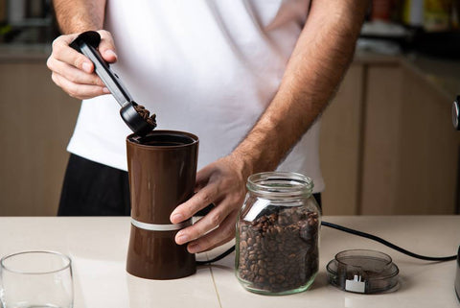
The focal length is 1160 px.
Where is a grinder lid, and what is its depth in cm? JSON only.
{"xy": [362, 272], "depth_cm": 141.8}
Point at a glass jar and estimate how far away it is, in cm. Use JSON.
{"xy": [278, 234], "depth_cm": 137.5}
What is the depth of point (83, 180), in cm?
188.1
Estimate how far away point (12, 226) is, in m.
1.61
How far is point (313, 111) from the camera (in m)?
1.73
